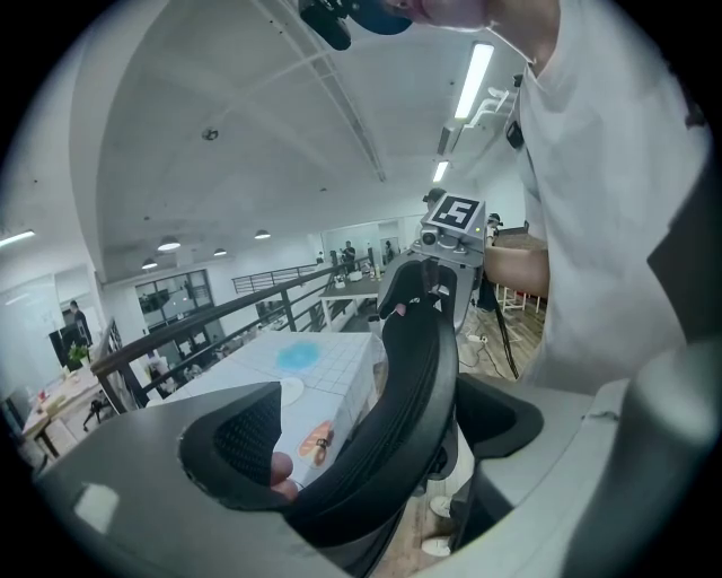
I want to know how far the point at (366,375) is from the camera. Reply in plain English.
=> The point at (366,375) lies at roughly 2.9 ft from the camera.
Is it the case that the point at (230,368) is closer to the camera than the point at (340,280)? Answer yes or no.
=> Yes
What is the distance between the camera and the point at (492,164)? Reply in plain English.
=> The distance between the lens and the point at (492,164) is 11.7 ft.
